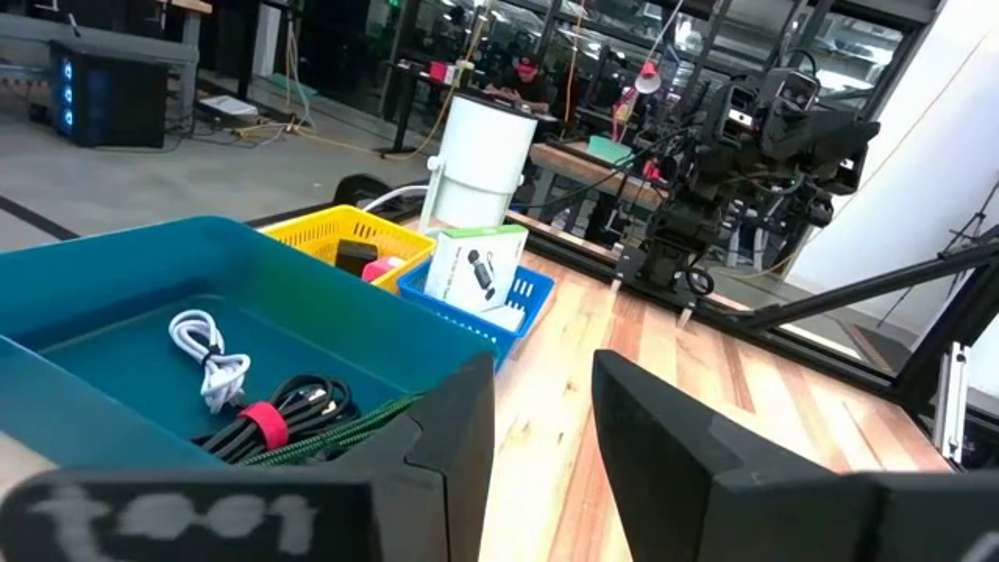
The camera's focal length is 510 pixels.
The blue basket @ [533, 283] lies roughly 43.3 cm from the fingertips.
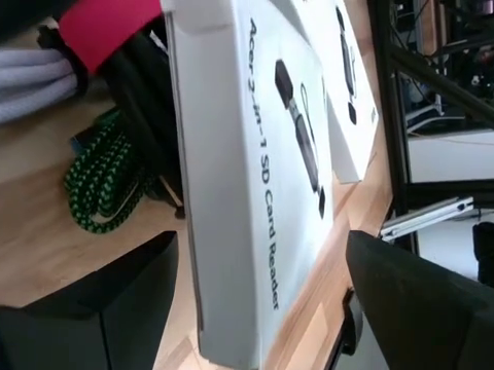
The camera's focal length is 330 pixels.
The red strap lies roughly 8.0 cm from the fingertips.
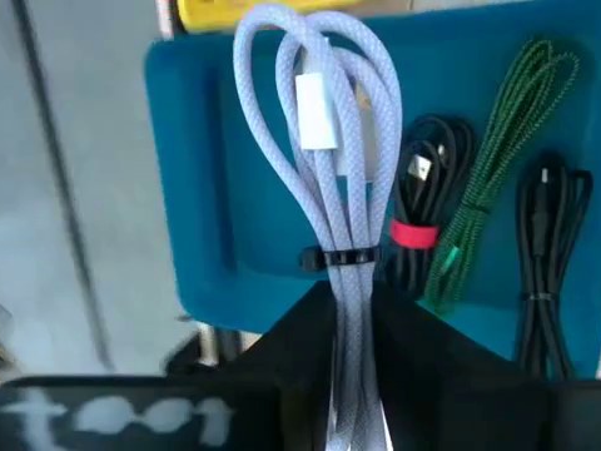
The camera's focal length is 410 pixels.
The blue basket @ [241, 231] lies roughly 24.7 cm from the fingertips.
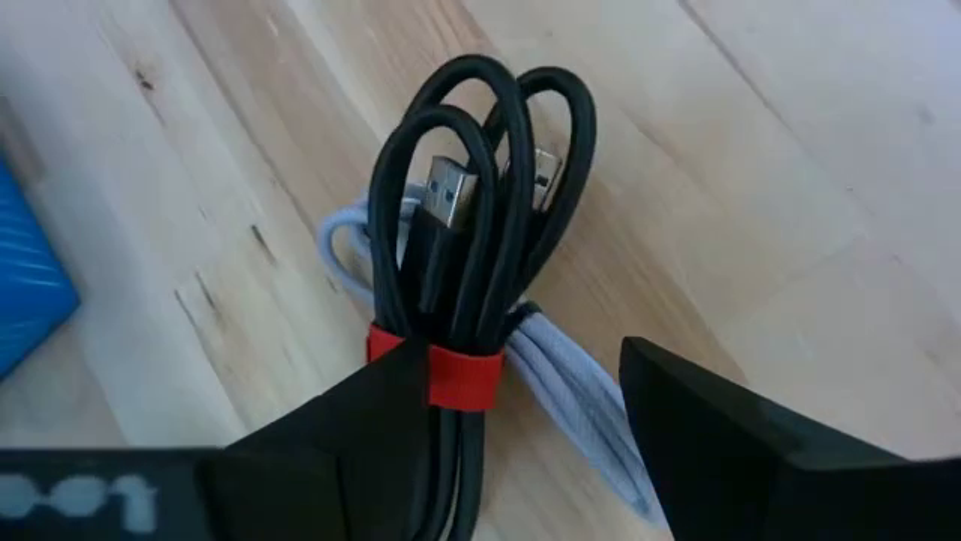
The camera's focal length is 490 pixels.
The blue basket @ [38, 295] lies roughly 16.5 cm from the fingertips.
